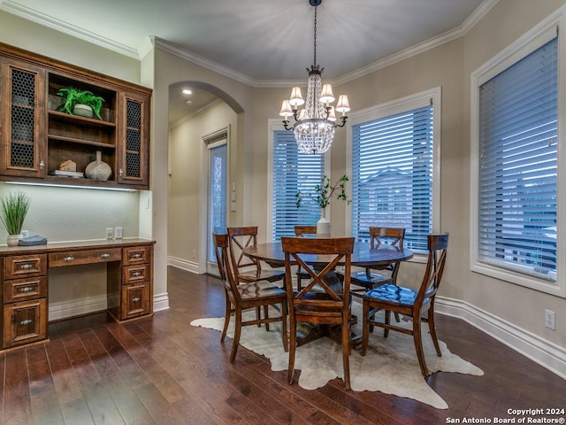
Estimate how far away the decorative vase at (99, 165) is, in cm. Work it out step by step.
Opposite edges: (98, 150), (98, 180)
Real span ~ 31.5 cm
Span in pixels = 180 - 150 = 30 px
Focal length ~ 290 px
Depth = focal length * real span / span in pixels = 290 * 31.5 / 30 = 304.5 cm
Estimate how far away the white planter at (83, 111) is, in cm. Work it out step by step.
Opposite edges: (73, 108), (93, 112)
Real span ~ 20.9 cm
Span in pixels = sqrt((93 - 73)**2 + (112 - 108)**2) = 20 px
Depth = focal length * real span / span in pixels = 290 * 20.9 / 20 = 303.1 cm
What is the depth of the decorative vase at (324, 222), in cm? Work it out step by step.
Opposite edges: (323, 208), (323, 237)
Real span ~ 30.1 cm
Span in pixels = 237 - 208 = 29 px
Depth = focal length * real span / span in pixels = 290 * 30.1 / 29 = 301.0 cm
